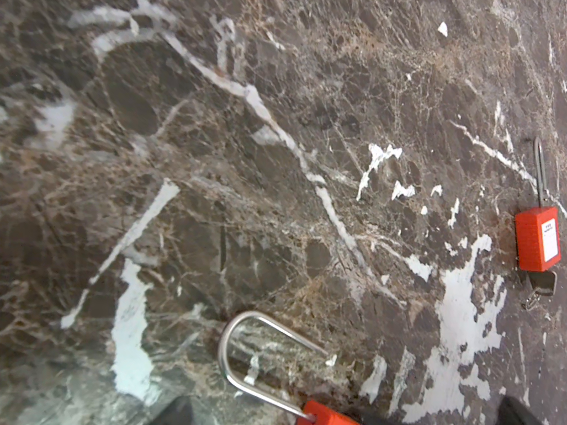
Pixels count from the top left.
[request] Estimate depth: the surface at <138, 161>. Use cm.
[reply] 14.2
[request] how about the surface at <207, 227>, is it farther than 8.6 centimetres from the camera
[reply] Yes.
[request] How far into the scene is the surface at <311, 226>, counting from the camera? Use cm.
[reply] 18.1
[request] Give me the depth of the surface at <471, 170>. Use cm.
[reply] 25.4
[request] Estimate depth: the surface at <122, 281>. Use cm.
[reply] 14.1
[request] From the surface at <207, 227>, how far is the surface at <471, 170>? Use cm.
[reply] 19.8
[request] Measure how far the surface at <23, 15> and the surface at <84, 133> are from each other. Use cm.
[reply] 3.5
[request] From this vantage point, how far off is the surface at <23, 15>? Use cm.
[reply] 12.5
